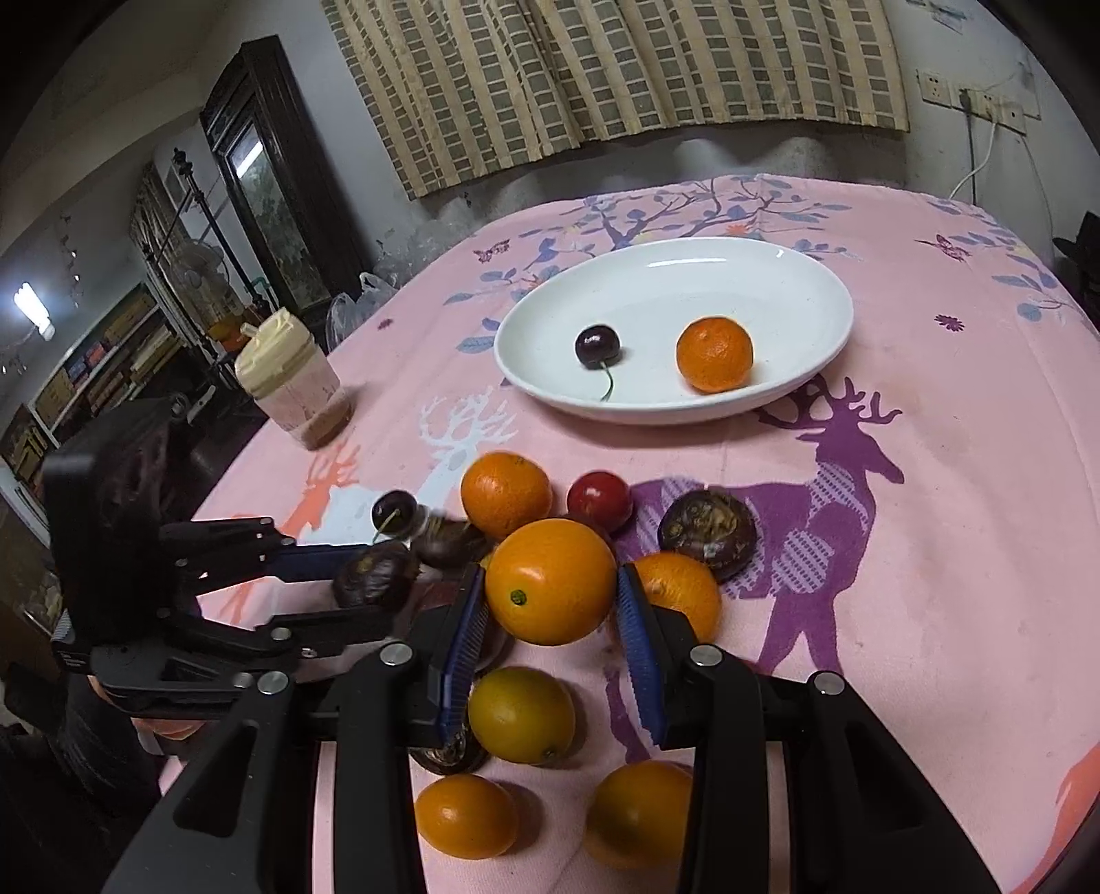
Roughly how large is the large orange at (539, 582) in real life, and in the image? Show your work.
True size ≈ 3.6 cm
Edge pixels: (485, 582), (615, 582)
Apparent size = 615 − 485 = 130 px
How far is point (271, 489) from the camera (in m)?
0.35
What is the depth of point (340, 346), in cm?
51.0
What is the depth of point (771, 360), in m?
0.23
